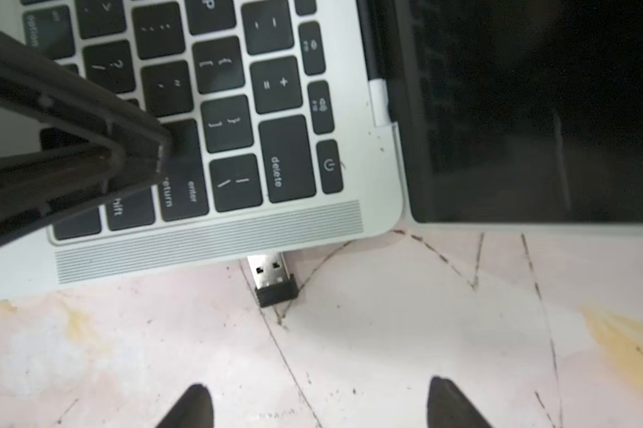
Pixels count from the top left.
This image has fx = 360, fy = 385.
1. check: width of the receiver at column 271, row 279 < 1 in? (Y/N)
Y
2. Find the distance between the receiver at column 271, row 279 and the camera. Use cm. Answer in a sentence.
In camera coordinates, the receiver at column 271, row 279 has a depth of 12.8 cm.
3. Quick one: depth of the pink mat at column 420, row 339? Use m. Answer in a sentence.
Looking through the camera, the pink mat at column 420, row 339 is about 0.135 m away.
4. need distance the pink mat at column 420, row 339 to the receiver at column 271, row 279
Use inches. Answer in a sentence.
From the pink mat at column 420, row 339 to the receiver at column 271, row 279 it is 2.3 in.
